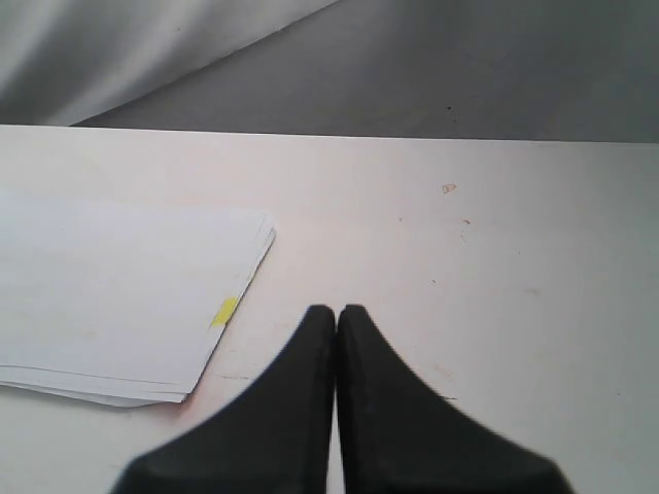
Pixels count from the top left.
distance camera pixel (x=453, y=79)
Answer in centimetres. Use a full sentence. The distance between the lens and pixel (x=453, y=79) is 87.9 cm.
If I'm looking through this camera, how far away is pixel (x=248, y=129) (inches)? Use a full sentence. Relative to the camera, pixel (x=248, y=129) sits at a depth of 38.4 in.
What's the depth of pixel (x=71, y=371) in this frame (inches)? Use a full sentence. The range from the camera to pixel (x=71, y=371) is 13.3 in.
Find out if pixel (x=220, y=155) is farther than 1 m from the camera no
